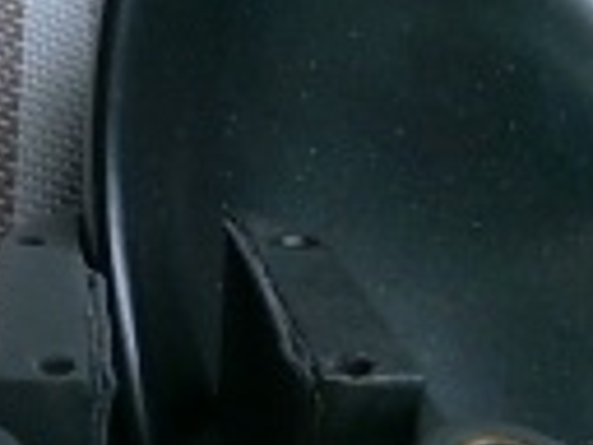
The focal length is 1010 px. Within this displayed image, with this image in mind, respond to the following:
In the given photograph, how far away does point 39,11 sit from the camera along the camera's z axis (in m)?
0.14

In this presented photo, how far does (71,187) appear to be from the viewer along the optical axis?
5.08 inches

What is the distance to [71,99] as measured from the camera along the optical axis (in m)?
0.14

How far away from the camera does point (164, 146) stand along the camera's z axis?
121 millimetres

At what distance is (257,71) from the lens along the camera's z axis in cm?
15.8

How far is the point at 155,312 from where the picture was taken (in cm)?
9.7

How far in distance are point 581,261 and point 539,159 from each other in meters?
0.02

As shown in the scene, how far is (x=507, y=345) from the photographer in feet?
0.59

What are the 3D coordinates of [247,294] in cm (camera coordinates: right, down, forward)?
(-0.5, 0.6, 9.2)

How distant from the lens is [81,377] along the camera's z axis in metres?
0.07

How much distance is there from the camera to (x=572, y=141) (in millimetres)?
216

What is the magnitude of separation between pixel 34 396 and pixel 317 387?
21mm

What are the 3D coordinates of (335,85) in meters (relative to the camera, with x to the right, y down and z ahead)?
(0.006, -0.023, 0.174)

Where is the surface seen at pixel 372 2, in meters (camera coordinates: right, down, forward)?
(0.012, -0.039, 0.187)

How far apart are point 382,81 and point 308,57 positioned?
1.8 centimetres

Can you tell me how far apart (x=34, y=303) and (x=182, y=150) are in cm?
4.9

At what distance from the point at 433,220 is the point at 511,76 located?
0.148 ft

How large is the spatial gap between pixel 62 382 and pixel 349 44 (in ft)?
0.39
